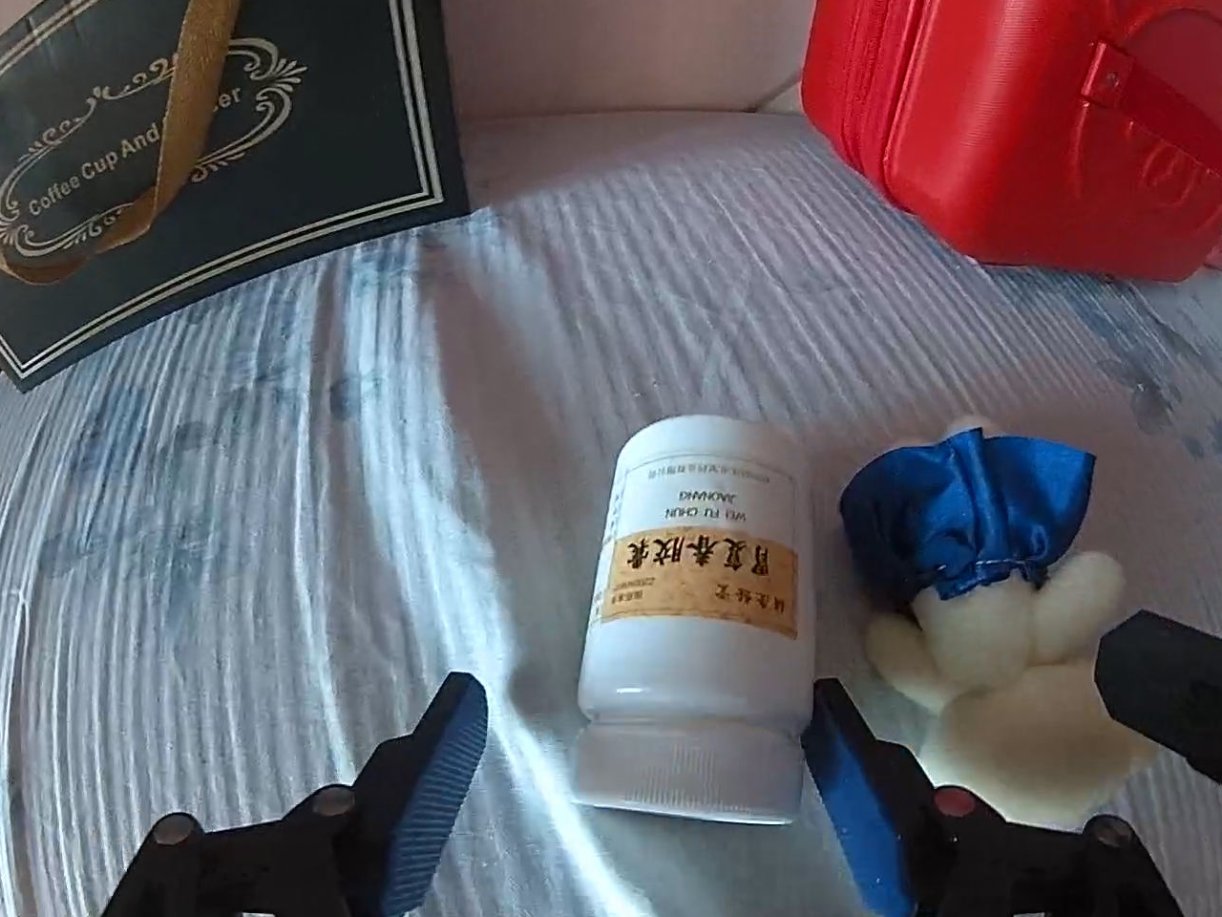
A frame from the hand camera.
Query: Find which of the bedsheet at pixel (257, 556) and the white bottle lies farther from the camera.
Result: The bedsheet.
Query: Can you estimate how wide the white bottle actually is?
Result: 43 mm.
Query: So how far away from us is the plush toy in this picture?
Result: 105 mm.
